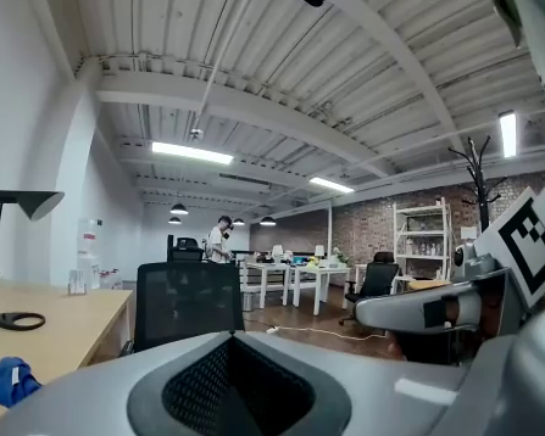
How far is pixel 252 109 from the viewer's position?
2.223 metres

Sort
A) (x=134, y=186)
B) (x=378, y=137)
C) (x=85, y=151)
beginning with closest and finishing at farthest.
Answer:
(x=85, y=151)
(x=378, y=137)
(x=134, y=186)

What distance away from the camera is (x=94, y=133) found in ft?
5.929

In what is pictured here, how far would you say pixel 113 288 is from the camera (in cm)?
241.5

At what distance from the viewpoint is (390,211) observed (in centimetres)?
452.7

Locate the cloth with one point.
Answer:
(11, 380)

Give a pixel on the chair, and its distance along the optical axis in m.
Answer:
(188, 305), 0.689 m

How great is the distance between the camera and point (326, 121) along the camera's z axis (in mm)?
2952

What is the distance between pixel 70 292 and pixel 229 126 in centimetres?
311.0

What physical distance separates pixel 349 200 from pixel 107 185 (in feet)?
19.588

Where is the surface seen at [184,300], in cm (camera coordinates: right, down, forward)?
(-37.7, 36.1, 69.2)

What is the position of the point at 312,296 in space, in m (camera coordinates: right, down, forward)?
(0.995, 1.801, 4.126)

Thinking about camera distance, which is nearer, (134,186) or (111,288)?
(111,288)

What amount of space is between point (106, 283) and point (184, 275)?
2776 millimetres

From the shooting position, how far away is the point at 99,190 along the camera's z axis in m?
2.228

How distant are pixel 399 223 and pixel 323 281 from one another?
217.8 centimetres

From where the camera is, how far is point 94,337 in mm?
310

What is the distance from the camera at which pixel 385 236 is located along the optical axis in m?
4.517

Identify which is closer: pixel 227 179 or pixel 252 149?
pixel 252 149
